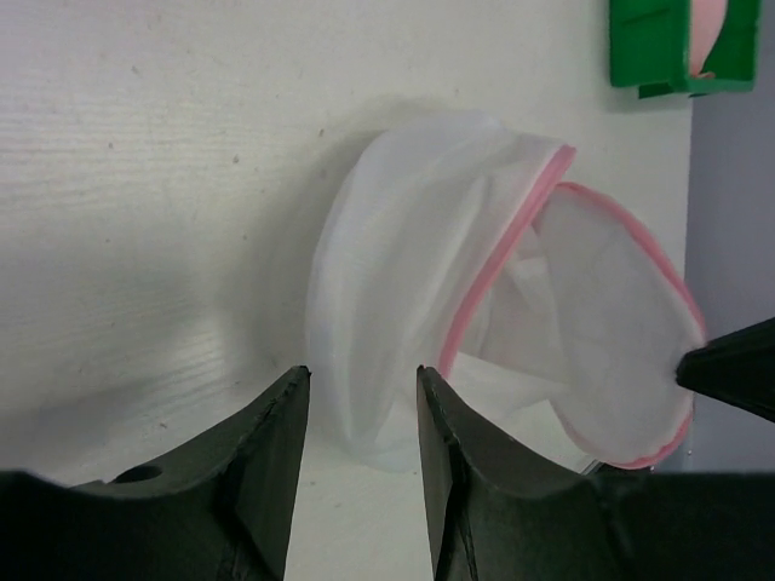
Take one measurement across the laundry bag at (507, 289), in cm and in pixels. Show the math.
Physical size ≈ 15.7 cm
Endpoints: (309, 292), (685, 288)
Size in pixels = sqrt((685 - 309)^2 + (292 - 288)^2) = 376 px
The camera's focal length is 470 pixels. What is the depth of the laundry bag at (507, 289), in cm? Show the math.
Distance = focal length * physical size / size in pixels = 470 * 15.7 / 376 = 19.6 cm
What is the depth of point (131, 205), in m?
0.163
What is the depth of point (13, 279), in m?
0.143
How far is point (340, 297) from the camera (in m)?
0.182
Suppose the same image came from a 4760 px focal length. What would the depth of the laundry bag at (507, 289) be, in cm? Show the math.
Distance = focal length * physical size / size in pixels = 4760 * 15.7 / 376 = 198.8 cm
